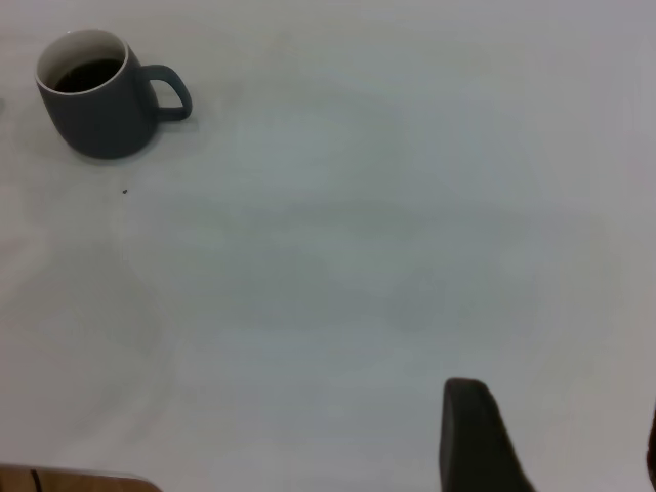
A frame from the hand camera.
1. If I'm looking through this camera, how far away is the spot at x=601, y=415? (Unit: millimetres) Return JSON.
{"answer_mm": 473}
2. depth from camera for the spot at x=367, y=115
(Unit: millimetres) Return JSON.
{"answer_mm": 617}
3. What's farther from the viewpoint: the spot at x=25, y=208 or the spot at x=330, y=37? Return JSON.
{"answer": "spot at x=330, y=37"}
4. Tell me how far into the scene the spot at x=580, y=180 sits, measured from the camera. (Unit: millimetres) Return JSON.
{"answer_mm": 574}
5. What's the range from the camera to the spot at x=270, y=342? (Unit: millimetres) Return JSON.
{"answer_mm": 508}
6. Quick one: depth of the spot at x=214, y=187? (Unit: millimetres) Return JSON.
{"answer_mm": 581}
